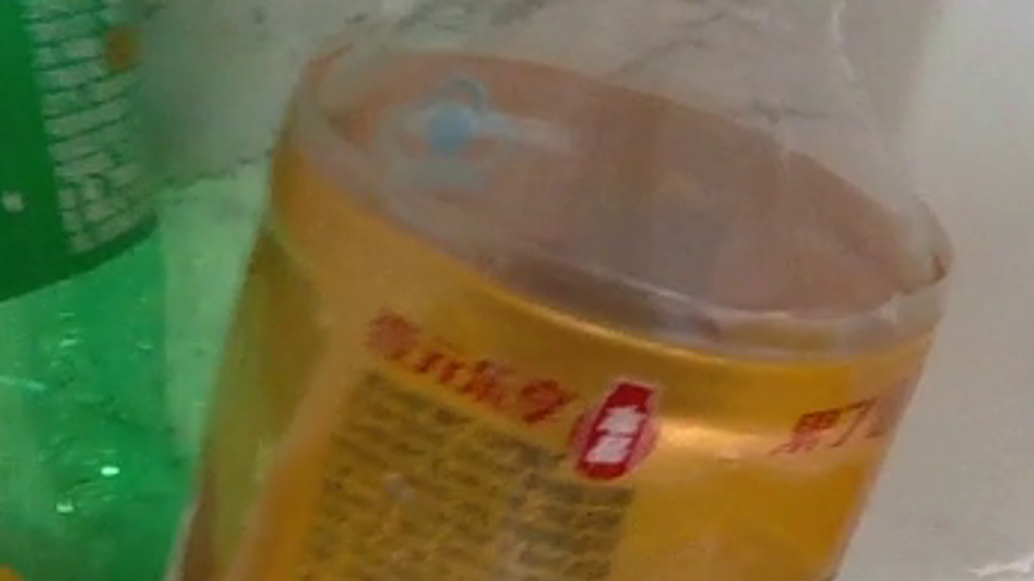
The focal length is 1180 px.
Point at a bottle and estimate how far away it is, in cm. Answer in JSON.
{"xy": [600, 266], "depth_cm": 8.0}
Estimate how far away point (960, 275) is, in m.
0.122
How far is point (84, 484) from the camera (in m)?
0.128
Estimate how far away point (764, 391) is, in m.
0.079
